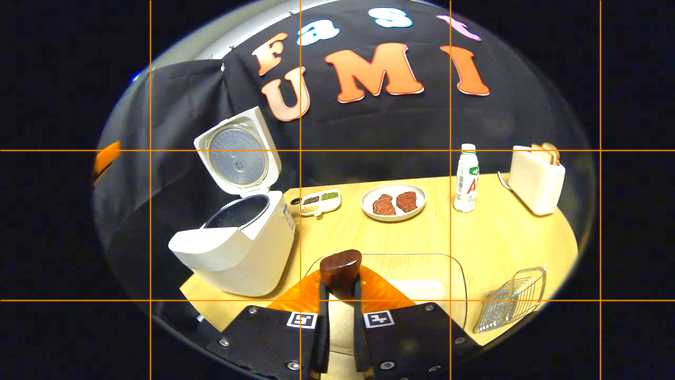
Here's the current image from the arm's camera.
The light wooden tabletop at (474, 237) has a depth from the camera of 10.9 inches.
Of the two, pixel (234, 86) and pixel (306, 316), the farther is pixel (234, 86).
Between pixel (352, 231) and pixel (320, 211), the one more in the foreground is pixel (352, 231).
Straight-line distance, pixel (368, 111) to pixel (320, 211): 20.3 inches.
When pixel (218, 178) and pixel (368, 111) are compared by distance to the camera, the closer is pixel (218, 178).
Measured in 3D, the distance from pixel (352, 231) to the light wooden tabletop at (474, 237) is 12.5 inches.
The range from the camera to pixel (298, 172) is 39.4 inches.
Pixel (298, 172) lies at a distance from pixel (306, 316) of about 39.0 inches.
